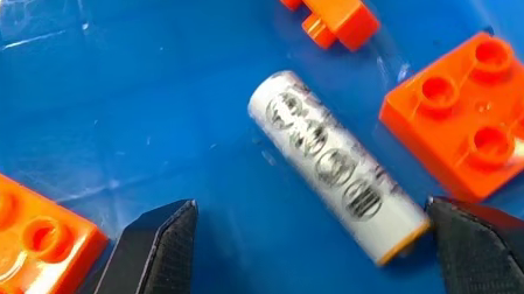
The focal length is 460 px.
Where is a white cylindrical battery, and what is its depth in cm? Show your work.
Location: (354, 184)
Edges: (265, 81), (406, 245)
Apparent size = sqrt((406 - 265)**2 + (245 - 81)**2) = 216 px
Real size ~ 4.7 cm
Distance = focal length * real size / apparent size = 460 * 4.7 / 216 = 10.0 cm
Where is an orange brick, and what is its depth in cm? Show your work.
Location: (475, 114)
Edges: (439, 61), (521, 170)
Apparent size = sqrt((521 - 439)**2 + (170 - 61)**2) = 136 px
Real size ~ 3.0 cm
Distance = focal length * real size / apparent size = 460 * 3.0 / 136 = 10.1 cm
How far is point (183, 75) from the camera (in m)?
0.12
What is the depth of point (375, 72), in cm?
12.0
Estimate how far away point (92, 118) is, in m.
0.12
